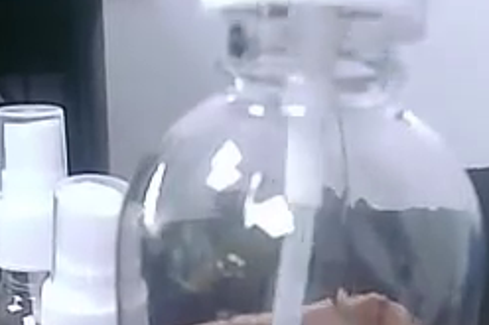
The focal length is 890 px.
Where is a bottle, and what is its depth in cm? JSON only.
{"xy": [302, 243], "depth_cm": 9.1}
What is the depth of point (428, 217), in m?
0.09
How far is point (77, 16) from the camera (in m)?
1.59
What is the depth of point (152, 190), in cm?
10.1
